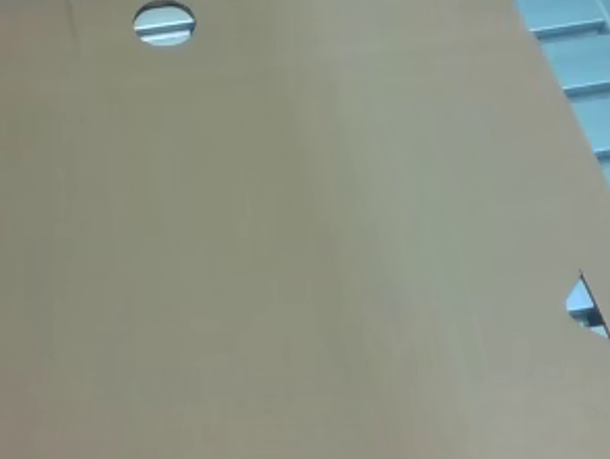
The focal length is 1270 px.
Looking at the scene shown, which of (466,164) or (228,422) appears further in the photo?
(466,164)

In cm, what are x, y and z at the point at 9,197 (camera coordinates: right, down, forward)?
(-13.2, -1.4, 56.4)

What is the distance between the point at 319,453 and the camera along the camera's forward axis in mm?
502

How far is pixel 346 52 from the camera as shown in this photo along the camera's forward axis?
0.63m

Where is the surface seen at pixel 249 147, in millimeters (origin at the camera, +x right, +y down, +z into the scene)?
(-26, -38, 590)

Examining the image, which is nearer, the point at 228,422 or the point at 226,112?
the point at 228,422

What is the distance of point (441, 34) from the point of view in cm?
64.1

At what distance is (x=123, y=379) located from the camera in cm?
51.5

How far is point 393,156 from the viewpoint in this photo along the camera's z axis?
59.3cm

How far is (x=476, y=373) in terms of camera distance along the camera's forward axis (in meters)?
0.53

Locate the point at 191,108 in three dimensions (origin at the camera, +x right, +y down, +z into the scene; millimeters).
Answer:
(-54, -58, 602)

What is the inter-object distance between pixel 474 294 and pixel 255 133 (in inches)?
5.04

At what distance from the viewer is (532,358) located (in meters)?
0.54

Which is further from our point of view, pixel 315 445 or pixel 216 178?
pixel 216 178

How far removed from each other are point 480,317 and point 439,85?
131 millimetres

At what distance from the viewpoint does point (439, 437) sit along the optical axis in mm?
511

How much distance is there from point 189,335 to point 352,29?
0.20m

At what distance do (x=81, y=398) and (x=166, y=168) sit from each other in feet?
0.40

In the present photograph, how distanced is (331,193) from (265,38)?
10.1cm

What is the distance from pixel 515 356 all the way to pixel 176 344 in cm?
14.0

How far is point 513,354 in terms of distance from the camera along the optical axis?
53.6cm
